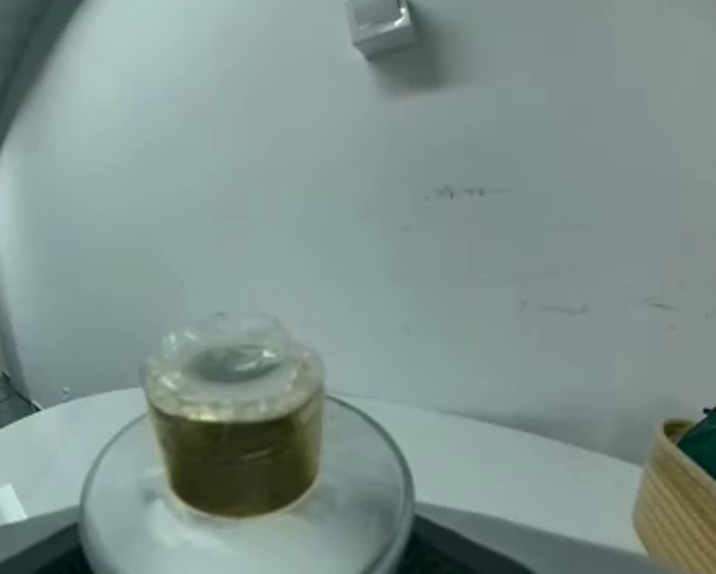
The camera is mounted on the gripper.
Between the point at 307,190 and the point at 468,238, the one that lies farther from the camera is the point at 307,190.
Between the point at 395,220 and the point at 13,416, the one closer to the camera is the point at 395,220.
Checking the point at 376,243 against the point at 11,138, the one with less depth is the point at 376,243.
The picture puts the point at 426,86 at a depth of 45.3 cm.
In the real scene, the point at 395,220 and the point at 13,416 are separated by 344.1 cm, point to point.
